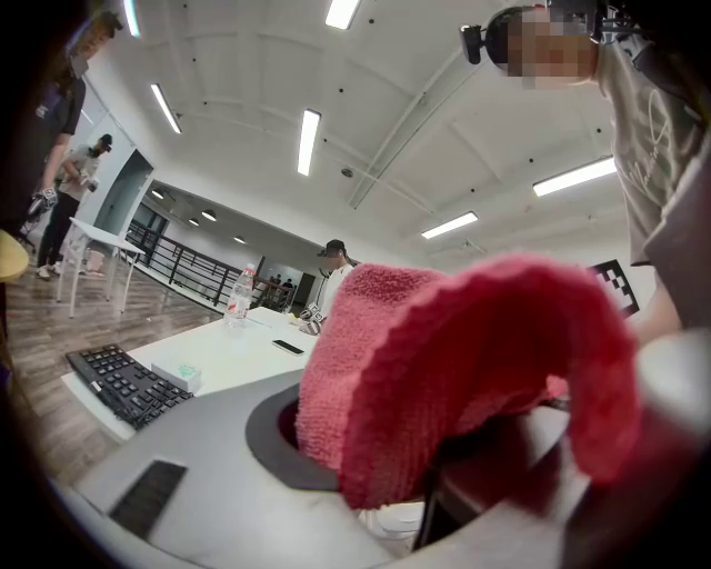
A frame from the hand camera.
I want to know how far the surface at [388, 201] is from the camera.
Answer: 338 centimeters
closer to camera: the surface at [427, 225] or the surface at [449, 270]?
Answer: The surface at [427, 225]
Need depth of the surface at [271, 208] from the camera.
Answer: 311 centimeters
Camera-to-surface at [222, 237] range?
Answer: 484 centimeters
